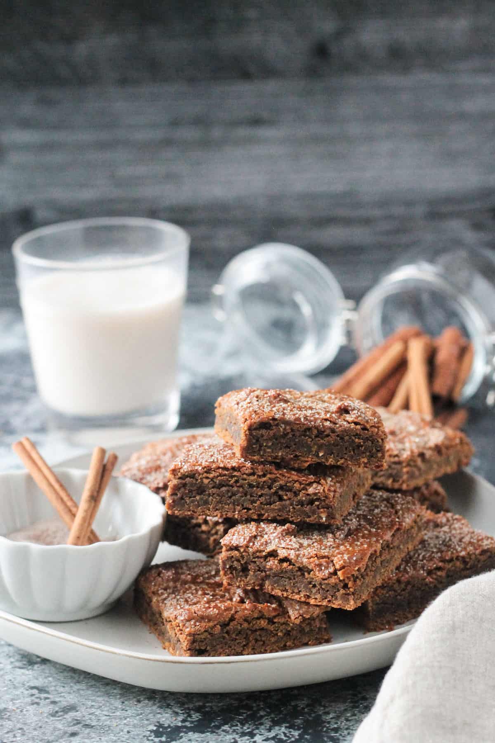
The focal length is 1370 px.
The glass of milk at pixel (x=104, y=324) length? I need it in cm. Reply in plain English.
It's about 11 cm long.
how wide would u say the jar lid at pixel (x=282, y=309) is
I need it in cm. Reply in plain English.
About 8 cm, judging by the image.
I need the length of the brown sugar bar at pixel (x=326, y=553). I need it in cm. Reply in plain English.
Approximately 7 cm.
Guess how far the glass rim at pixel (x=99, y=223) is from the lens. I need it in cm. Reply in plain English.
That's 69 cm.
